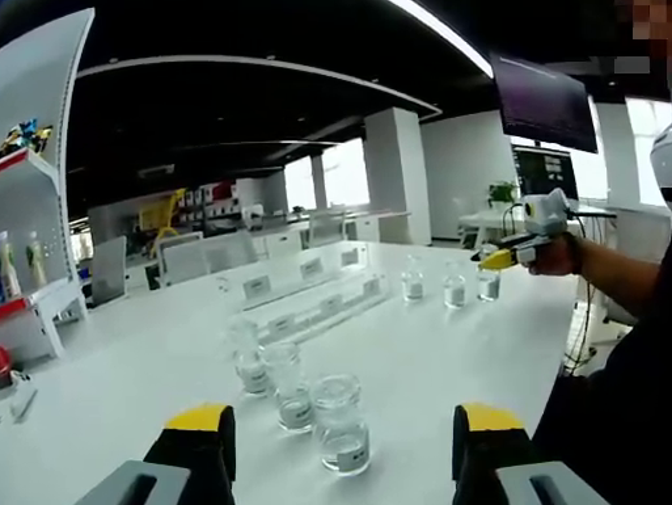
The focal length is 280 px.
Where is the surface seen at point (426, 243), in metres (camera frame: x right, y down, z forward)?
(1.610, -0.177, 4.767)

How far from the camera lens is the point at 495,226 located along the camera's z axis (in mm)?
2093

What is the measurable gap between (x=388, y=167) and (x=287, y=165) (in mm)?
2367

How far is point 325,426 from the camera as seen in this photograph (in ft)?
0.584

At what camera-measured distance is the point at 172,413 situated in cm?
26.2

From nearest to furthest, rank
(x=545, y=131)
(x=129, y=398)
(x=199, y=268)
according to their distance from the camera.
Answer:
(x=129, y=398)
(x=545, y=131)
(x=199, y=268)

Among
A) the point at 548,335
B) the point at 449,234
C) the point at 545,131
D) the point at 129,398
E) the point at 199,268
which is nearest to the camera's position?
the point at 129,398

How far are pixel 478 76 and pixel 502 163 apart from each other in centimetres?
163.7

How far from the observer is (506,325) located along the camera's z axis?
1.277 feet

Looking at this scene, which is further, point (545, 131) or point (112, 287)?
point (112, 287)

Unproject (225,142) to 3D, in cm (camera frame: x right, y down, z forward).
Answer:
(-211.0, -214.0, 474.1)

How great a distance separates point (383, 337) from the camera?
0.427 metres

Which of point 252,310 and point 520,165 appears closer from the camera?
point 252,310

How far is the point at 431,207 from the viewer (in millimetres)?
5364

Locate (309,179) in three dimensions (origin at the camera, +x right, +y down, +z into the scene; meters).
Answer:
(-0.552, -1.545, 5.676)

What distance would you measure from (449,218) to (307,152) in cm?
320.9

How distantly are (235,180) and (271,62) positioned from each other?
350.1 centimetres

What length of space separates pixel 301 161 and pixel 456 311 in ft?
18.530

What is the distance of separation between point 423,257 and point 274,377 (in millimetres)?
799

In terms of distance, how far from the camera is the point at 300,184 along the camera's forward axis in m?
5.728

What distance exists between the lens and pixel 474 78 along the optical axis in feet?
10.624

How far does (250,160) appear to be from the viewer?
5.751 metres

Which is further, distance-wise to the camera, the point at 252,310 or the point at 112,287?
the point at 112,287
